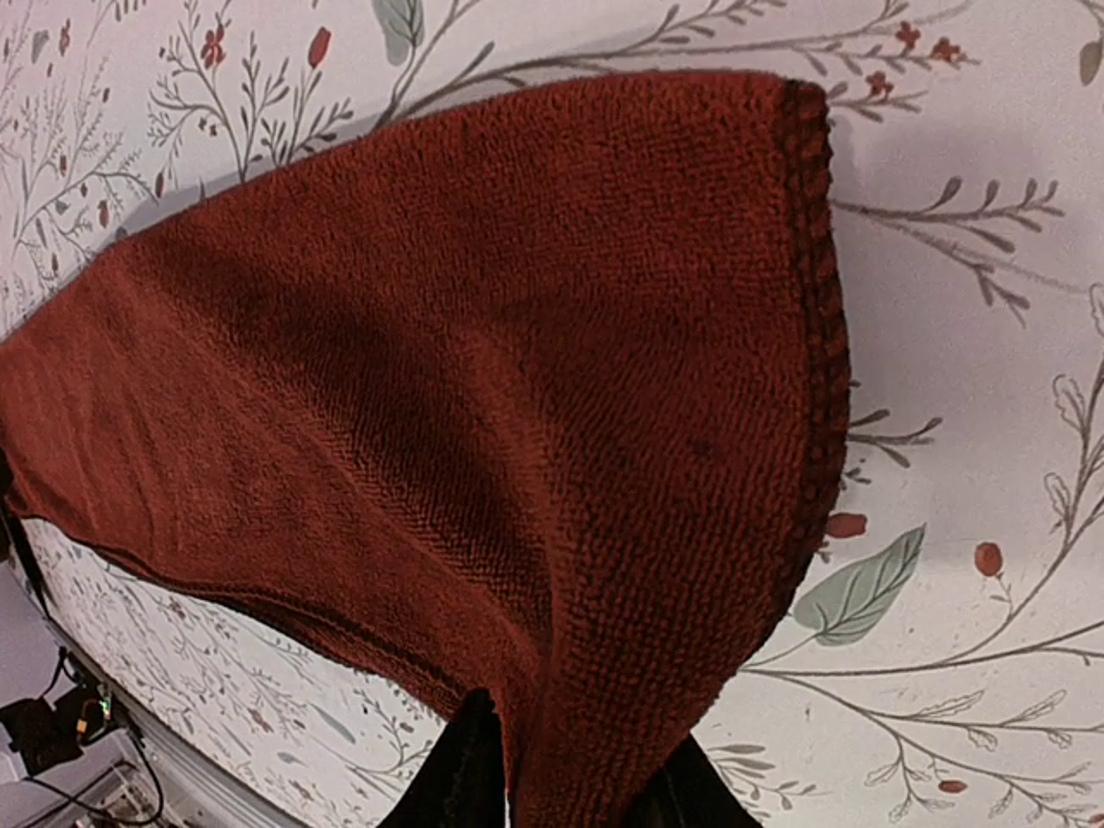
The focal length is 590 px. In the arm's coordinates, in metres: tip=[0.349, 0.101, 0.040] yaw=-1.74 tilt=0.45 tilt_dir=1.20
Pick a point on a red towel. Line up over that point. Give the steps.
Red towel: at (470, 397)
Spot straight below the gripper: (562, 711)
Error right in the image ≈ -0.033 m
Error up in the image ≈ 0.043 m
Image right, in the arm's axes = (cos(yaw), sin(yaw)) = (cos(-1.74), sin(-1.74)) = (-0.168, -0.986)
Image up, in the arm's axes = (-sin(yaw), cos(yaw)) = (0.986, -0.168)
Move = error right × image right + error up × image up = -0.033 × (-0.168, -0.986) + 0.043 × (0.986, -0.168) = (0.048, 0.025) m
Target = tip + move = (0.349, 0.101) + (0.048, 0.025) = (0.397, 0.126) m
Distance to move = √(0.048² + 0.025²) = 0.054 m
Already lined up (within 0.02 m)? 0.054 ≥ 0.02, so no
